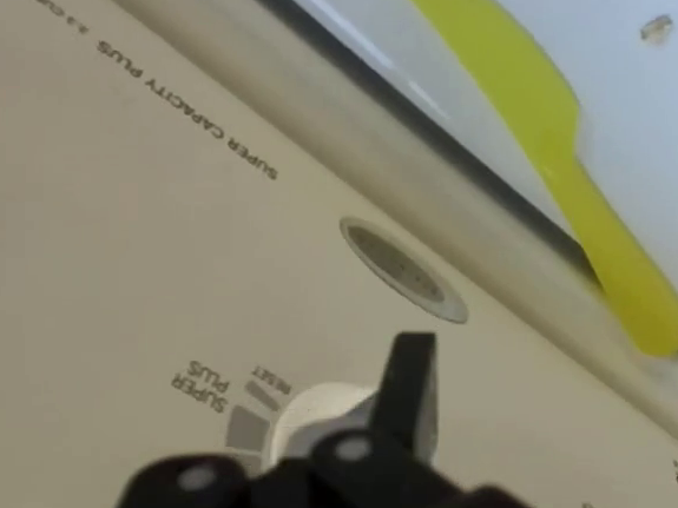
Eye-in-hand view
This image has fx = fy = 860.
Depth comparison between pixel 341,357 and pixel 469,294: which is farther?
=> pixel 469,294
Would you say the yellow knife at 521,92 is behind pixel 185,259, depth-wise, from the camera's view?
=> yes
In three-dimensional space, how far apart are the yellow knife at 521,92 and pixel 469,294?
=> roughly 66 millimetres
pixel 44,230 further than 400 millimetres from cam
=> no
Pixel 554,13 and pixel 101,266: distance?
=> roughly 150 millimetres
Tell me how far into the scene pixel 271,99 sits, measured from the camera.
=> roughly 265 millimetres
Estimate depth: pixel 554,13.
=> roughly 257 millimetres
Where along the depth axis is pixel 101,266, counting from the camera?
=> roughly 197 millimetres
